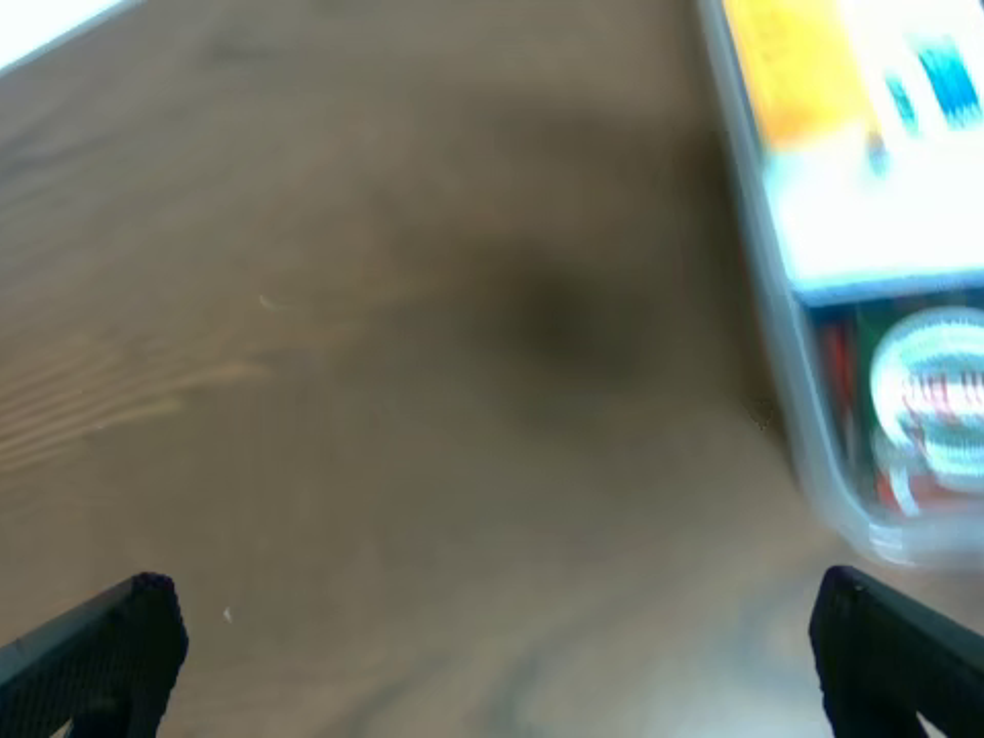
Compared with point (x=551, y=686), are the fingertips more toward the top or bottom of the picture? The fingertips are nearer the top of the picture than point (x=551, y=686).
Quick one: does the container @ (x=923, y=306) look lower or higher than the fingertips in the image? The container @ (x=923, y=306) is higher in the image.
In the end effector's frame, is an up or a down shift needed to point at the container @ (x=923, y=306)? For pointing at the container @ (x=923, y=306), the required vertical shift in the gripper frame is down.
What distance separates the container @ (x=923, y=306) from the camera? Around 26.6 centimetres.
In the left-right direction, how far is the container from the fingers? 17.9 centimetres to the right to line up with the container.
